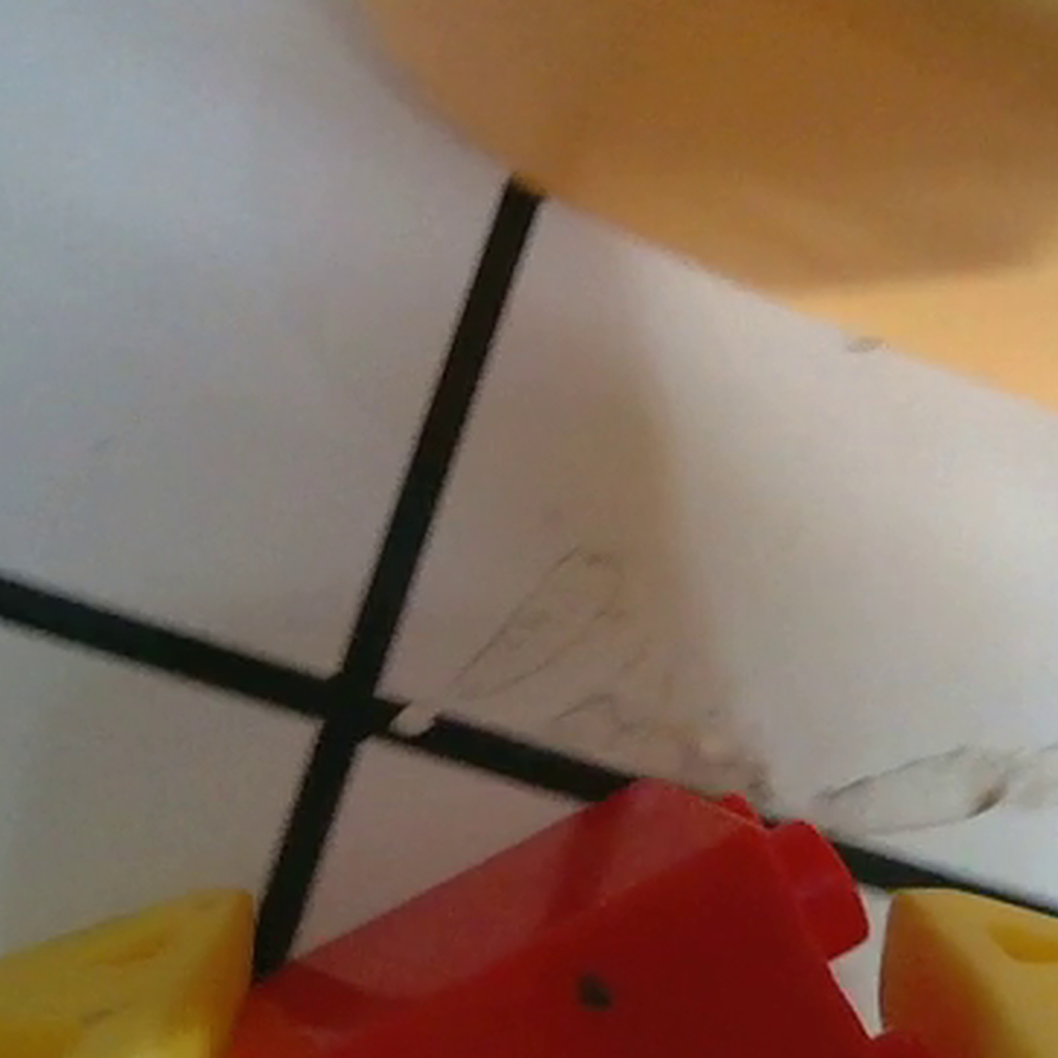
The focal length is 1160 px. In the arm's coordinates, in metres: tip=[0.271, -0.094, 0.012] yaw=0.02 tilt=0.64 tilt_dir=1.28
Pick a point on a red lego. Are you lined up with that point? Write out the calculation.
Red lego: pixel (590, 1050)
Spot straight below the gripper: (571, 948)
Offset right in the picture: about -0.005 m
Offset up in the picture: about -0.001 m
Picture right, in the arm's axes = (cos(yaw), sin(yaw)) = (cos(0.02), sin(0.02)) = (1.000, 0.020)
Picture up, in the arm's axes = (-sin(yaw), cos(yaw)) = (-0.020, 1.000)
Move = offset right * picture right + offset up * picture up = -0.005 * (1.000, 0.020) + (-0.001) * (-0.020, 1.000) = (-0.005, -0.001) m
New position = tip + move = (0.271, -0.094) + (-0.005, -0.001) = (0.266, -0.095) m
Length of the move = sqrt((-0.005)^2 + (-0.001)^2) = 0.005 m
Lined up (within 0.02 m)? 0.005 < 0.02, so yes
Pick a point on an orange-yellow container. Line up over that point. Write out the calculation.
Orange-yellow container: pixel (939, 85)
Spot straight below the gripper: (571, 948)
Offset right in the picture: about 0.007 m
Offset up in the picture: about 0.049 m
Picture right, in the arm's axes = (cos(yaw), sin(yaw)) = (cos(0.02), sin(0.02)) = (1.000, 0.020)
Picture up, in the arm's axes = (-sin(yaw), cos(yaw)) = (-0.020, 1.000)
Move = offset right * picture right + offset up * picture up = 0.007 * (1.000, 0.020) + 0.049 * (-0.020, 1.000) = (0.006, 0.049) m
New position = tip + move = (0.271, -0.094) + (0.006, 0.049) = (0.277, -0.045) m
Length of the move = sqrt(0.006^2 + 0.049^2) = 0.049 m
Already lined up (within 0.02 m)? 0.049 >= 0.02, so no
